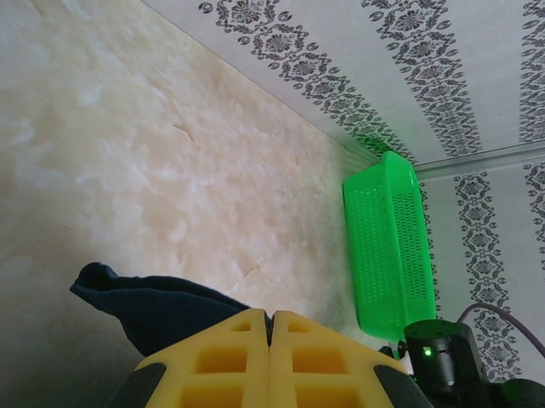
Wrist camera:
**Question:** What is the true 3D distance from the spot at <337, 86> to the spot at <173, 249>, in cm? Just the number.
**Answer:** 33.0

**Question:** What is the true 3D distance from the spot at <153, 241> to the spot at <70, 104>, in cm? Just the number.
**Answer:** 12.7

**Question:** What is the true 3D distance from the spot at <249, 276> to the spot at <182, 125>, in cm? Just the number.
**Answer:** 18.6

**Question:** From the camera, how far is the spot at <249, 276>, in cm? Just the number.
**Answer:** 39.5

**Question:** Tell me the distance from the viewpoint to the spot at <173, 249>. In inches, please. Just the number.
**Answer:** 12.2

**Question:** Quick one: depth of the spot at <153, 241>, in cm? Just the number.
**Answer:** 29.5

